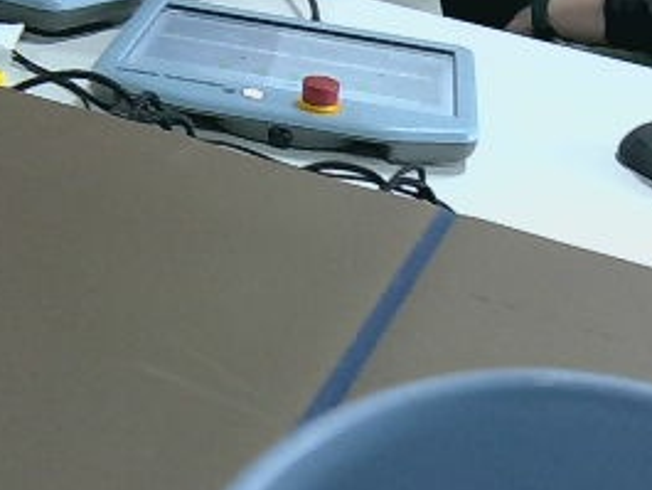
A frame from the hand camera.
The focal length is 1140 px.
Between the point at (485, 262) and the point at (594, 1), the nearer to the camera turns out to be the point at (485, 262).
From the viewpoint of this photo, the point at (70, 210) is 51.4 cm away.
In the real scene, the point at (392, 28) and the point at (508, 274) are separated by 68.6 cm, point to point.
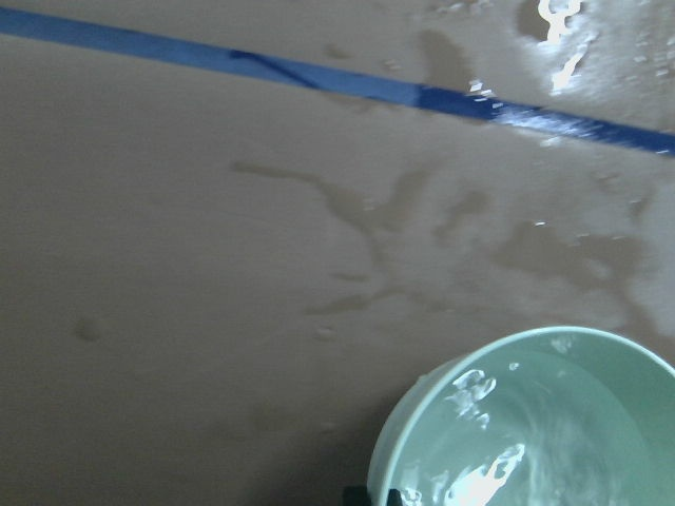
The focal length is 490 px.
From the viewpoint of this photo, the point at (162, 127) is 17.8 cm away.
In the real scene, the point at (496, 259) and the point at (208, 425) are separated by 12.5 cm, point to point.
